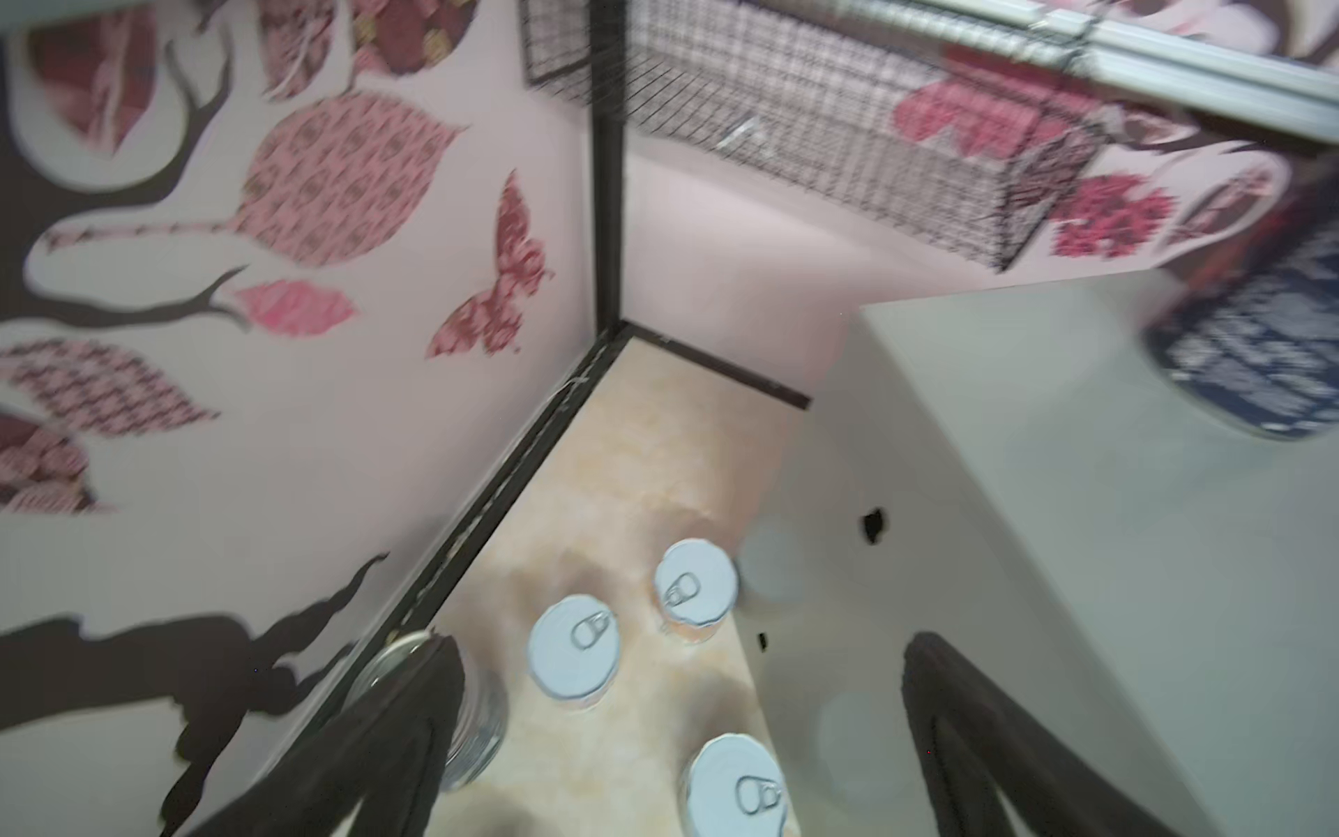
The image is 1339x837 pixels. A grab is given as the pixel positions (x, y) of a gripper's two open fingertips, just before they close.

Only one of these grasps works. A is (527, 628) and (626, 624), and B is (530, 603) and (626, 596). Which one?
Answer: A

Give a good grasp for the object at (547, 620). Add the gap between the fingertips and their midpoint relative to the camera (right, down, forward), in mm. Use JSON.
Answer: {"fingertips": [[523, 677], [626, 635]], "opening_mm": 90, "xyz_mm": [-87, 208, 404]}

